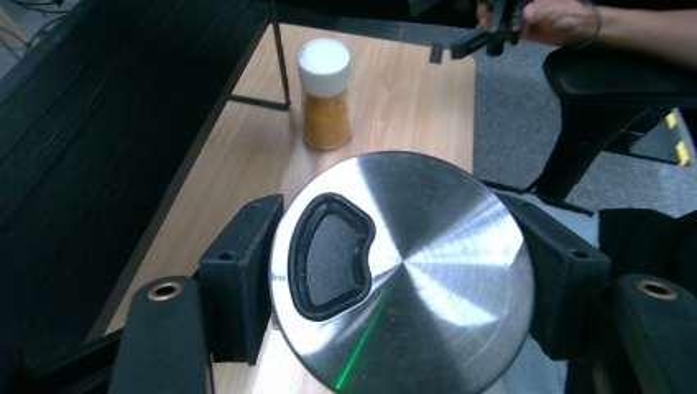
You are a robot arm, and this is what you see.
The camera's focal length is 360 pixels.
* **distance camera to the brushed-metal lid at (401, 271) (inches):** 2.9
